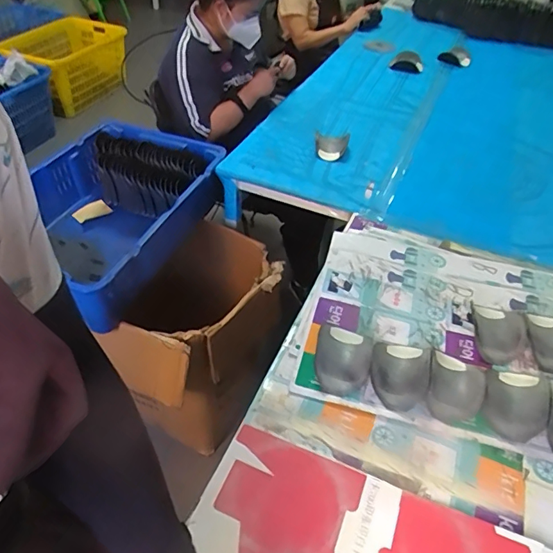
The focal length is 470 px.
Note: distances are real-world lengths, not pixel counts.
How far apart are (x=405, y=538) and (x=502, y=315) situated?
529mm

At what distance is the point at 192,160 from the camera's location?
1484mm

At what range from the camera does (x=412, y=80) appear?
2354 mm

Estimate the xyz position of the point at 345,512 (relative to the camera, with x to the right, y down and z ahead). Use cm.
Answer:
(10.1, 34.7, 69.3)

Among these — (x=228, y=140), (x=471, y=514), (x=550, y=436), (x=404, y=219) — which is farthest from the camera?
(x=228, y=140)

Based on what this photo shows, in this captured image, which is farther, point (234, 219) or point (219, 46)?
point (219, 46)

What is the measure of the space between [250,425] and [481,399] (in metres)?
0.416

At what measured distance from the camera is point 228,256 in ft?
4.823

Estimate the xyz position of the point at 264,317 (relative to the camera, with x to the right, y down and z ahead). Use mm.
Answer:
(-47, 162, 1873)

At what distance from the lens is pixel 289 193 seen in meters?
1.347

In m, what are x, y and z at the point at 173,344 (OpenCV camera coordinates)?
(-0.245, 0.163, 1.124)

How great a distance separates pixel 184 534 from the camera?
46.0cm

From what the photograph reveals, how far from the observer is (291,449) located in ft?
2.485

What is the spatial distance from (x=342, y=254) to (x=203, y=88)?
979 mm

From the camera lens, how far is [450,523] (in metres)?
0.692

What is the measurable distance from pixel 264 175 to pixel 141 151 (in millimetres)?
410

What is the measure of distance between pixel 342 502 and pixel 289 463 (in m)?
0.097

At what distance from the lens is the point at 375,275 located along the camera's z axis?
1087mm

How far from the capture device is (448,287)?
1061 millimetres

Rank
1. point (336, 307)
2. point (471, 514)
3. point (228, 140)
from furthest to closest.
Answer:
point (228, 140) → point (336, 307) → point (471, 514)

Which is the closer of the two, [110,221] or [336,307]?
[336,307]

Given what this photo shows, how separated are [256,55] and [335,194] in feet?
3.343

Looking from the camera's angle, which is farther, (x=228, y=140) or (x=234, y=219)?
(x=228, y=140)
